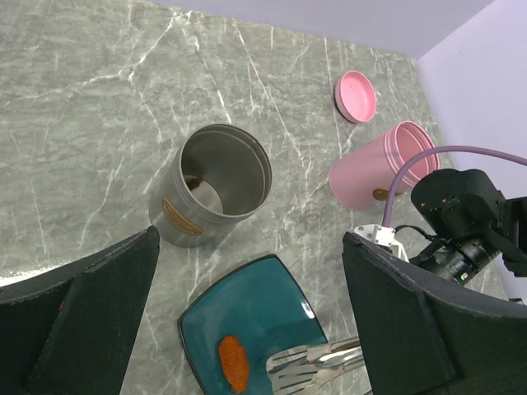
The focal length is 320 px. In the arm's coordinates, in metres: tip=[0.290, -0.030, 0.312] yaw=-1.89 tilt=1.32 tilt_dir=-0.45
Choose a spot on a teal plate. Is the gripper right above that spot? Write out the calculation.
Teal plate: at (257, 304)
Spot straight below the gripper: (145, 298)
Offset right in the image ~ 0.148 m
Offset up in the image ~ 0.001 m
Image right, in the arm's axes = (cos(yaw), sin(yaw)) = (cos(-1.89), sin(-1.89)) = (-0.314, -0.949)
Image up, in the arm's axes = (-sin(yaw), cos(yaw)) = (0.949, -0.314)
Move = offset right * image right + offset up * image up = 0.148 * (-0.314, -0.949) + 0.001 * (0.949, -0.314) = (-0.046, -0.141) m
New position = tip + move = (0.290, -0.030) + (-0.046, -0.141) = (0.244, -0.171) m
Length of the move = sqrt((-0.046)**2 + (-0.141)**2) = 0.148 m
Lined up (within 0.02 m)? 0.148 >= 0.02, so no
